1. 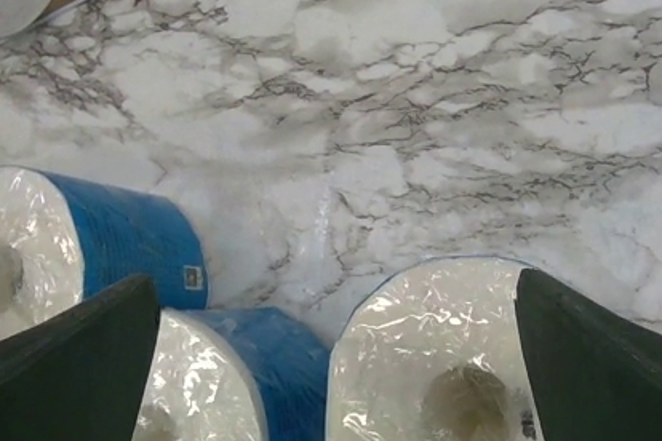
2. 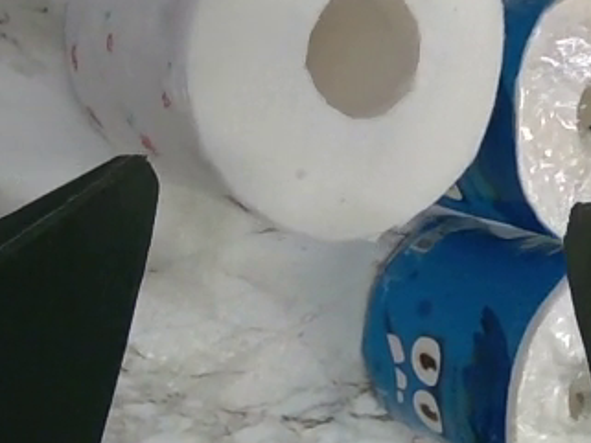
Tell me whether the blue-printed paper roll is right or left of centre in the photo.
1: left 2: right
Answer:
2
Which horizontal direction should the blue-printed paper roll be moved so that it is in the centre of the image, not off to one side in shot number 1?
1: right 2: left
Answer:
1
